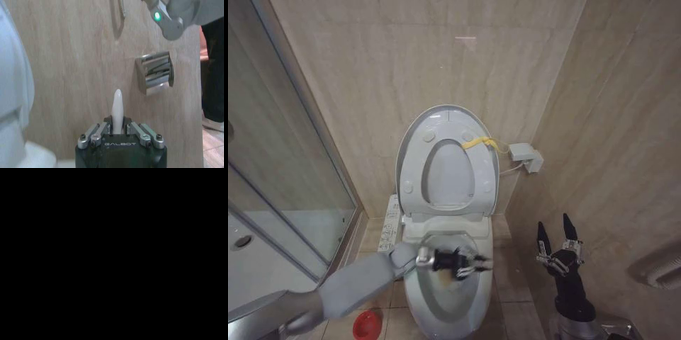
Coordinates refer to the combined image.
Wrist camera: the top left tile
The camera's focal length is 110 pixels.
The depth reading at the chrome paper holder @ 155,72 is 50 centimetres.
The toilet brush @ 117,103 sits 21 centimetres from the camera.
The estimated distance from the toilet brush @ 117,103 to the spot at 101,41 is 41 centimetres.
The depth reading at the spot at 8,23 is 24 centimetres.
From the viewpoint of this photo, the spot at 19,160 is 24 centimetres away.
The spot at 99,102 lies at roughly 60 centimetres from the camera.
